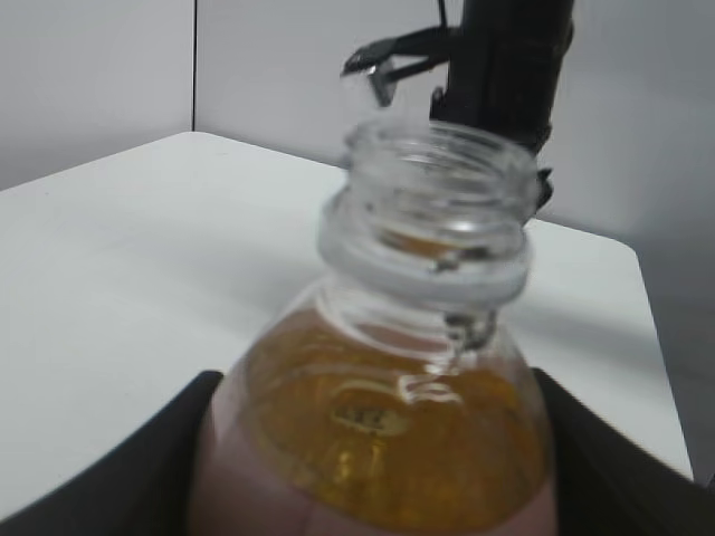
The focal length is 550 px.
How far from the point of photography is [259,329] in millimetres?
371

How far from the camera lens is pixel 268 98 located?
67.9 centimetres

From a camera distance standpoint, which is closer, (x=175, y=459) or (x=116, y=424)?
(x=175, y=459)

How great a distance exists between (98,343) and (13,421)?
0.068 meters

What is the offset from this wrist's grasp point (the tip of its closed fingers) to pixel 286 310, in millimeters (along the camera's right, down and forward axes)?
(-53, 8, 270)

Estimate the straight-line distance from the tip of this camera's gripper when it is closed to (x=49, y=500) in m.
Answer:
0.063

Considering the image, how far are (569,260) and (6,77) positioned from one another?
57.3 cm

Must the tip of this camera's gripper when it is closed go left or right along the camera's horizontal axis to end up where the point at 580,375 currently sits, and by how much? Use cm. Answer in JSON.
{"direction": "right", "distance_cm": 15.0}

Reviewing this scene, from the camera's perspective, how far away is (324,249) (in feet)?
1.576

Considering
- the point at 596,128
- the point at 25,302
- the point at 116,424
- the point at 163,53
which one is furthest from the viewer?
the point at 163,53

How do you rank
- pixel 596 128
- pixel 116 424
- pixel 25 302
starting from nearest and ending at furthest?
pixel 116 424 < pixel 25 302 < pixel 596 128

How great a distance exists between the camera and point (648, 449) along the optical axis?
327mm

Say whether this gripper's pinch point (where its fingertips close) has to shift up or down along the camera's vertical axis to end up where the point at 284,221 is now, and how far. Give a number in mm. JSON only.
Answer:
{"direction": "up", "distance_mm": 62}

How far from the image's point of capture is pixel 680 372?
0.632 m

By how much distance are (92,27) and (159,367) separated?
0.432 metres

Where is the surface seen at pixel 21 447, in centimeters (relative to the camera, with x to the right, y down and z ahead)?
(-16.0, 9.4, 26.4)

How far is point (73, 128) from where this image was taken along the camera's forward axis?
0.611m

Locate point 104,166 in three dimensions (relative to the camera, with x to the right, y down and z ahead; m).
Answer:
(-0.262, -0.086, 0.573)

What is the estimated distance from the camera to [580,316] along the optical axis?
450 millimetres

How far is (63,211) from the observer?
18.71 inches

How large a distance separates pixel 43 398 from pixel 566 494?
287mm

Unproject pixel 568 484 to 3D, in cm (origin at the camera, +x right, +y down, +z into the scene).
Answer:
(3.4, 3.8, 9.0)

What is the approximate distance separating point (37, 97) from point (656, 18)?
608mm

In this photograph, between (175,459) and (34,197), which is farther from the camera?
(34,197)

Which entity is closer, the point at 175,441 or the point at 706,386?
the point at 175,441

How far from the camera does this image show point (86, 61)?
1.950 feet

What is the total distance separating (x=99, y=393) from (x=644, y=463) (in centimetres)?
28.9
